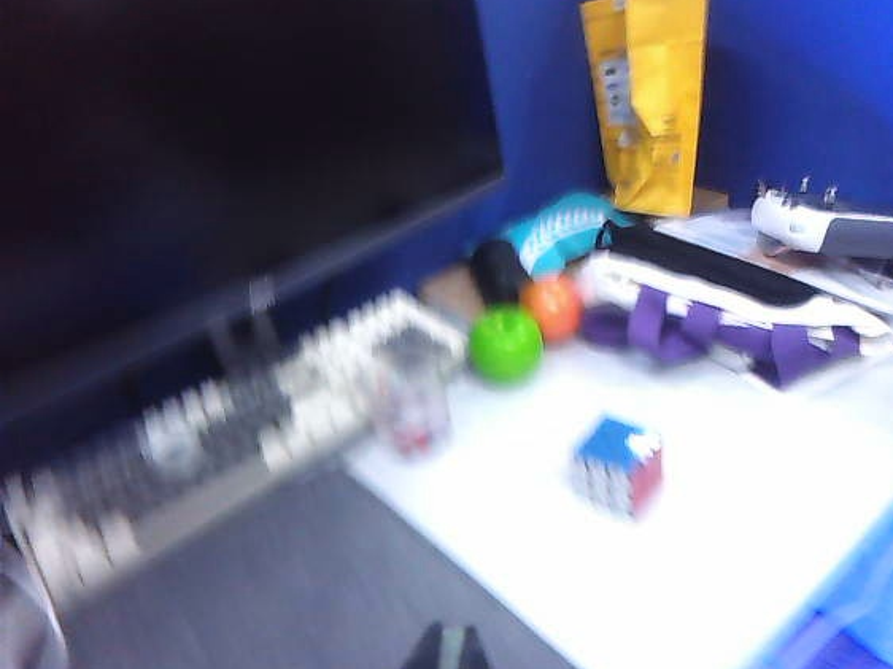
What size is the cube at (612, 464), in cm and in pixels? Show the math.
Physical size ≈ 7.5 cm
Edges: (576, 452), (660, 481)
Size in pixels = √((660 − 576)² + (481 − 452)²) = 89 px
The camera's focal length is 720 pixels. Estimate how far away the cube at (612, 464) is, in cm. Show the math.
Depth = focal length × physical size ÷ size in pixels = 720 × 7.5 ÷ 89 = 60.7 cm
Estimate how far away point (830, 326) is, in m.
0.700
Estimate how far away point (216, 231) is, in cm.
60.7
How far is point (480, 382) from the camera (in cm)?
78.2
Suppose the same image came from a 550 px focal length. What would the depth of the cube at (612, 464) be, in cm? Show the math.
Depth = focal length × physical size ÷ size in pixels = 550 × 7.5 ÷ 89 = 46.3 cm
